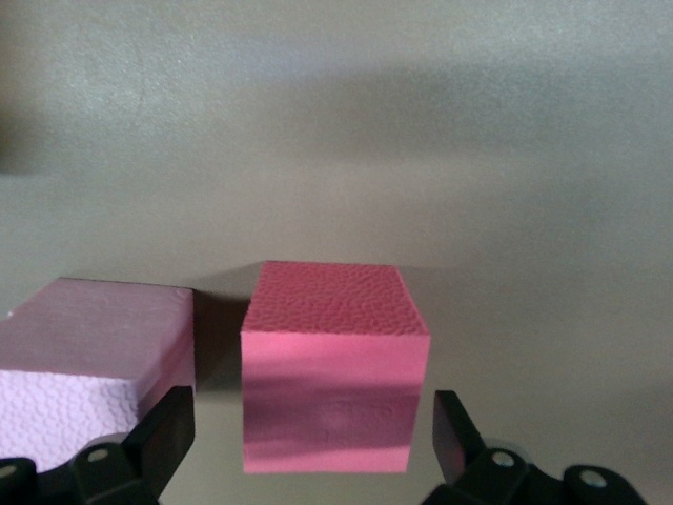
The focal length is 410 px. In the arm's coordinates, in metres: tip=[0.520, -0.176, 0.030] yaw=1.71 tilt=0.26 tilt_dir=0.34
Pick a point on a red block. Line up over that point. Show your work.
Red block: at (335, 389)
Going straight down, the gripper lands at: (314, 411)
Error right in the image ≈ 0.009 m
Error up in the image ≈ 0.027 m
Image right, in the arm's axes = (cos(yaw), sin(yaw)) = (cos(1.71), sin(1.71)) = (-0.139, 0.990)
Image up, in the arm's axes = (-sin(yaw), cos(yaw)) = (-0.990, -0.139)
Move = error right × image right + error up × image up = 0.009 × (-0.139, 0.990) + 0.027 × (-0.990, -0.139) = (-0.028, 0.005) m
Goal = tip + move = (0.520, -0.176) + (-0.028, 0.005) = (0.492, -0.171) m
Distance to move = √((-0.028)² + 0.005²) = 0.028 m
Lined up already (within 0.02 m)? 0.028 ≥ 0.02, so no
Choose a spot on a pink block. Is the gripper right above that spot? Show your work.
Pink block: at (95, 357)
Going straight down, the gripper lands at: (314, 411)
Error right in the image ≈ -0.070 m
Error up in the image ≈ 0.039 m
Image right, in the arm's axes = (cos(yaw), sin(yaw)) = (cos(1.71), sin(1.71)) = (-0.139, 0.990)
Image up, in the arm's axes = (-sin(yaw), cos(yaw)) = (-0.990, -0.139)
Move = error right × image right + error up × image up = -0.070 × (-0.139, 0.990) + 0.039 × (-0.990, -0.139) = (-0.029, -0.075) m
Goal = tip + move = (0.520, -0.176) + (-0.029, -0.075) = (0.491, -0.251) m
Distance to move = √((-0.029)² + (-0.075)²) = 0.080 m
Lined up (within 0.02 m)? 0.080 ≥ 0.02, so no
